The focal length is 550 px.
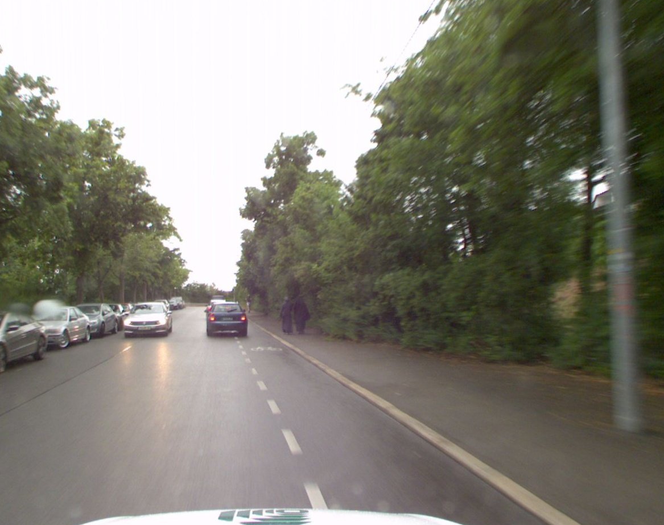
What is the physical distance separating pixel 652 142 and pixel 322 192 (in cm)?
2003

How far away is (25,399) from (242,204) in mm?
24295

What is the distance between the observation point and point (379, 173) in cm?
1709

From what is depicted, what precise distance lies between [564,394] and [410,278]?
276 inches

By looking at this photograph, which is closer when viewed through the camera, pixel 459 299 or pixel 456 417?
pixel 456 417

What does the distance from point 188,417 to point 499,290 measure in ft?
27.1

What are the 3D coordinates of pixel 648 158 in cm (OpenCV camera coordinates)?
(373, -121, 735)

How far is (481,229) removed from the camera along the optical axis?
1520cm

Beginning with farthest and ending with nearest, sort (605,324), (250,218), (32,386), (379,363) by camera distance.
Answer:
(250,218) → (379,363) → (605,324) → (32,386)

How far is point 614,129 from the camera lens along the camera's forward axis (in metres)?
6.79

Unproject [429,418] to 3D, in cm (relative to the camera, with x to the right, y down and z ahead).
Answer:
(116, 191, 694)

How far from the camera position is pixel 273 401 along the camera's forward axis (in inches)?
326

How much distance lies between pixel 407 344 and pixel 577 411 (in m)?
8.59

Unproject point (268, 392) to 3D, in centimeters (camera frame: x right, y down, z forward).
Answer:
(-111, 215, 908)

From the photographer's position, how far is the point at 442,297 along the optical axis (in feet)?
50.8

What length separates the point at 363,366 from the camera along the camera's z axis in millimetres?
11777

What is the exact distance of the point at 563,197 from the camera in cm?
1326

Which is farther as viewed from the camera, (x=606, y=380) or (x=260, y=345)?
(x=260, y=345)

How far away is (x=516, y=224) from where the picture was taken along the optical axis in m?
14.1

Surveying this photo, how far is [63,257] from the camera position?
2811 centimetres

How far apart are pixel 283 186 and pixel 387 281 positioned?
17848 mm

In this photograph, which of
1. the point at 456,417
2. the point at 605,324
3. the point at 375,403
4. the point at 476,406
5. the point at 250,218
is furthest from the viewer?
the point at 250,218

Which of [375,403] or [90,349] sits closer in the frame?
[375,403]
